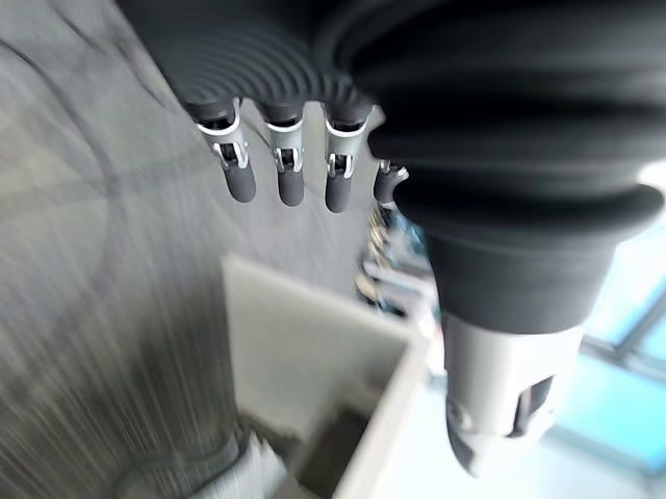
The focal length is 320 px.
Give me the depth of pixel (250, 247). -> Pixel (250, 247) sits 1064 mm from the camera.
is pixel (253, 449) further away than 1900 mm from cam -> no
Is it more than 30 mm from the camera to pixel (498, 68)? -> yes
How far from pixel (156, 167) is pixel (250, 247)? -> In the real scene, pixel (250, 247) and pixel (156, 167) are separated by 398 mm, point to point.
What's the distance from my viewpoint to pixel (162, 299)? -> The distance from the camera to pixel (162, 299) is 843 mm.
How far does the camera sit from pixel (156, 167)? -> The depth of pixel (156, 167) is 711 mm.
